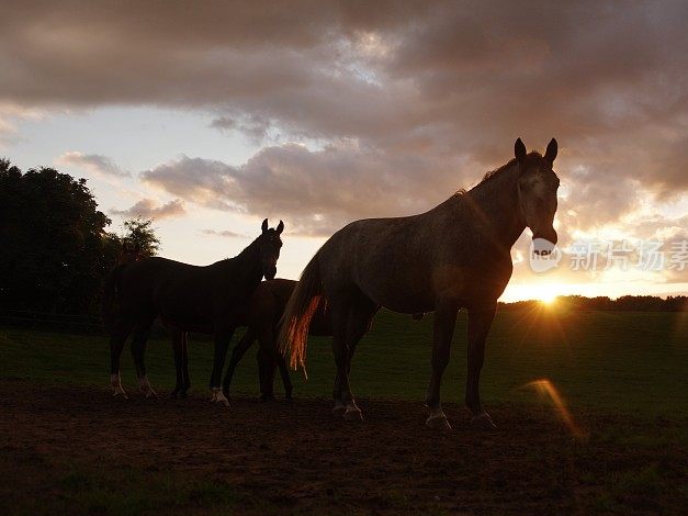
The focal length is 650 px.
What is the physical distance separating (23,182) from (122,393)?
3774cm

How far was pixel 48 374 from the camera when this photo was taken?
19.4 m

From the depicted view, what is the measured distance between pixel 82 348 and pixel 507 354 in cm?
2108

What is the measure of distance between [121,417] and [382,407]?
480cm

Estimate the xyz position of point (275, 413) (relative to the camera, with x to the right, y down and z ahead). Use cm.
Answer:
(-116, 264, 1107)

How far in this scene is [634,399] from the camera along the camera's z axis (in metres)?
17.5

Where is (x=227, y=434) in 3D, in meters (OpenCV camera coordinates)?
(-1.51, 2.29, 8.46)

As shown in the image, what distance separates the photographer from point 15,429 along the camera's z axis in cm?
806

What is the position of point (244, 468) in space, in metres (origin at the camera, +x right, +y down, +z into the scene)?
(-0.97, 2.05, 6.33)

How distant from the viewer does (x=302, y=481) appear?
231 inches

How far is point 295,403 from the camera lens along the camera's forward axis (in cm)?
1302

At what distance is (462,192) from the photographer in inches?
395

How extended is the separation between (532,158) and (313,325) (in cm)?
765

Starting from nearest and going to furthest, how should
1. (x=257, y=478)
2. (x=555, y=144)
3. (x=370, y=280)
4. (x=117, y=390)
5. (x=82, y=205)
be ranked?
(x=257, y=478)
(x=555, y=144)
(x=370, y=280)
(x=117, y=390)
(x=82, y=205)

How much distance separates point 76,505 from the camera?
470cm

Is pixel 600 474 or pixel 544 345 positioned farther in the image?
pixel 544 345

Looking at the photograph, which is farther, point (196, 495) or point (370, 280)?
point (370, 280)

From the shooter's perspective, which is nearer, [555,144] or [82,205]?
[555,144]

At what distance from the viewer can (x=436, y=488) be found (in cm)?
567

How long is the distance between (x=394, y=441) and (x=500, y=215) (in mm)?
3476

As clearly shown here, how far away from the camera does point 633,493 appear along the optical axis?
17.9 feet

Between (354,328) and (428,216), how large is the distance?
2.52 meters

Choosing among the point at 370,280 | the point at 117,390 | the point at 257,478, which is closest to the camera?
the point at 257,478
